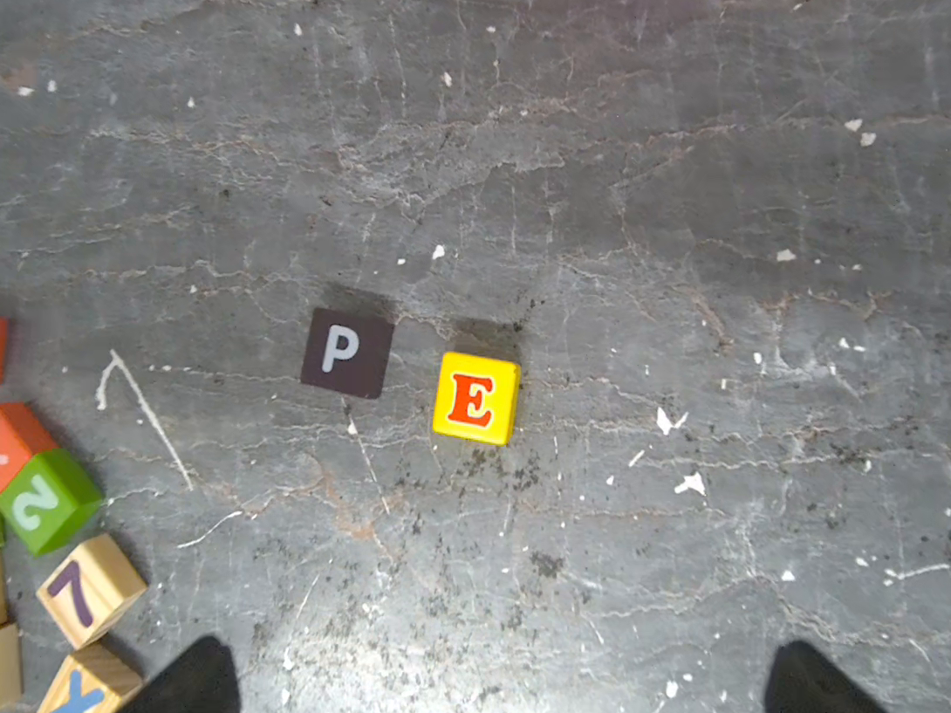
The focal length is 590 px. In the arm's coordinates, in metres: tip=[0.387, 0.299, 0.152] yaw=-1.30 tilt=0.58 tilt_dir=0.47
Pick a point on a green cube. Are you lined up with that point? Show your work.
Green cube: at (49, 502)
Where the gripper would land: (558, 507)
Offset right in the image ~ -0.213 m
Offset up in the image ~ -0.003 m
Image right, in the arm's axes = (cos(yaw), sin(yaw)) = (cos(-1.30), sin(-1.30)) = (0.267, -0.964)
Image up, in the arm's axes = (-sin(yaw), cos(yaw)) = (0.964, 0.267)
Move = offset right * image right + offset up * image up = -0.213 * (0.267, -0.964) + (-0.003) * (0.964, 0.267) = (-0.060, 0.205) m
Target = tip + move = (0.387, 0.299) + (-0.060, 0.205) = (0.327, 0.504) m
Length of the move = sqrt((-0.060)**2 + 0.205**2) = 0.214 m
Lined up (within 0.02 m)? 0.214 >= 0.02, so no
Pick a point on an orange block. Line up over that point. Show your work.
Orange block: at (9, 436)
Where the gripper would land: (558, 507)
Offset right in the image ~ -0.234 m
Offset up in the image ~ 0.022 m
Image right, in the arm's axes = (cos(yaw), sin(yaw)) = (cos(-1.30), sin(-1.30)) = (0.267, -0.964)
Image up, in the arm's axes = (-sin(yaw), cos(yaw)) = (0.964, 0.267)
Move = offset right * image right + offset up * image up = -0.234 * (0.267, -0.964) + 0.022 * (0.964, 0.267) = (-0.041, 0.231) m
Target = tip + move = (0.387, 0.299) + (-0.041, 0.231) = (0.346, 0.530) m
Length of the move = sqrt((-0.041)**2 + 0.231**2) = 0.235 m
Lined up before the move (within 0.02 m)? 0.235 >= 0.02, so no
